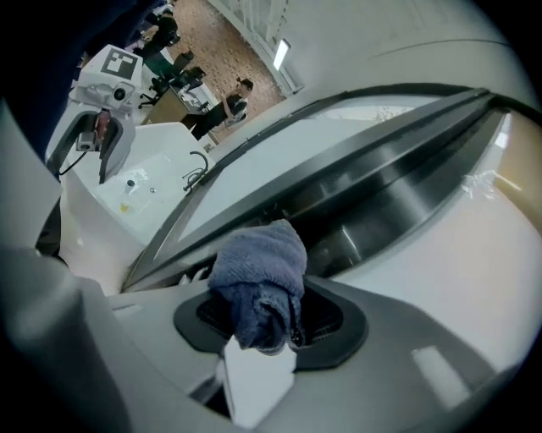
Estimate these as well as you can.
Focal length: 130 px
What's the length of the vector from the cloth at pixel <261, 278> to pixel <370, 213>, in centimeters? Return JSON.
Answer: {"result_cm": 14.6}
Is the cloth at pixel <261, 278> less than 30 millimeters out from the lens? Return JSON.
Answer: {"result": false}
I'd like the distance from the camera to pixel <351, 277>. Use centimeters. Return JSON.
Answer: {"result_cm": 11.3}
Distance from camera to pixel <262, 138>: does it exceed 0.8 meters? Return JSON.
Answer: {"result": true}
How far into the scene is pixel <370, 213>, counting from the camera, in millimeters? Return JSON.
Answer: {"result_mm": 133}
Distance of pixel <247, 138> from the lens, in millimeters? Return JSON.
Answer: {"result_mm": 2241}
